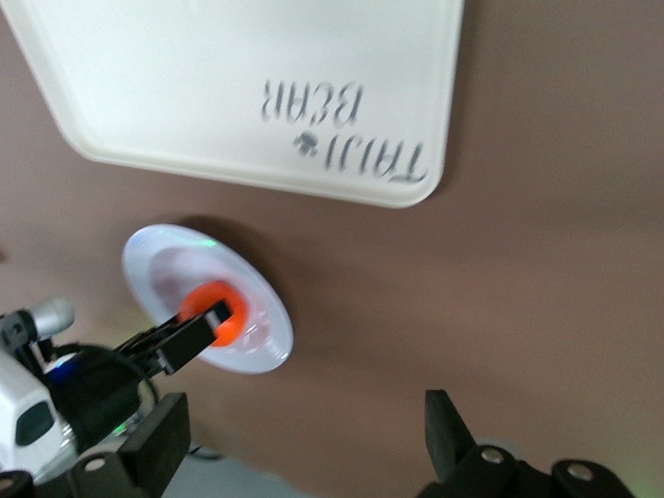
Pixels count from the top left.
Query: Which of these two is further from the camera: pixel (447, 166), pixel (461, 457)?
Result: pixel (447, 166)
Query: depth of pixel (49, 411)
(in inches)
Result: approximately 11.4 in
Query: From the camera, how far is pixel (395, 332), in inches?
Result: approximately 16.3 in
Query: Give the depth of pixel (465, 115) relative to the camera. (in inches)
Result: approximately 10.4 in
